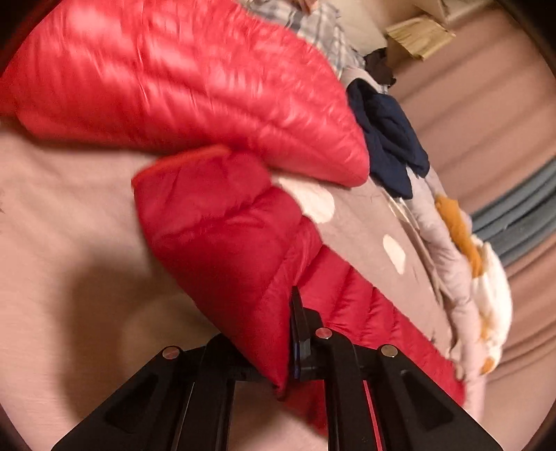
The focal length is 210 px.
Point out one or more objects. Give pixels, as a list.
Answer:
- plaid garment [312,24]
- pink bed sheet [70,222]
- red quilted puffer jacket [208,103]

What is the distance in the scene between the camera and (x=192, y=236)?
0.318 ft

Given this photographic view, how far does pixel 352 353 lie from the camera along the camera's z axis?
0.217ft

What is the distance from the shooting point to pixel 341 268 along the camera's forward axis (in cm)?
15.7

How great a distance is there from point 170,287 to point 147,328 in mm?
29

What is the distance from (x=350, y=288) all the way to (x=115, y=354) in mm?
157

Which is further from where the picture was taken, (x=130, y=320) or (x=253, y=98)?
(x=253, y=98)

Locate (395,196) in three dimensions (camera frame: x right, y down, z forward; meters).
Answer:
(0.265, -0.093, 0.422)

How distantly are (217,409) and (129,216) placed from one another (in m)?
0.117

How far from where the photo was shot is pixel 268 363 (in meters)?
0.073

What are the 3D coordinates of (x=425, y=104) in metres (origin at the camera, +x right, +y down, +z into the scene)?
(0.921, -0.831, 0.894)

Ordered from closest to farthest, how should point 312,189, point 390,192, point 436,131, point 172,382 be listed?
point 172,382
point 312,189
point 390,192
point 436,131

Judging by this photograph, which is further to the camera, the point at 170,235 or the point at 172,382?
the point at 170,235

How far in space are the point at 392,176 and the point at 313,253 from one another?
14.71 inches

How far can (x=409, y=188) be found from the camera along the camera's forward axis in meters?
0.442

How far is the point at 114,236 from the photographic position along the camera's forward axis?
0.099 meters

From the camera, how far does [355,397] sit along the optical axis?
4.6 centimetres

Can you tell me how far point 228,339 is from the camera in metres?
0.081
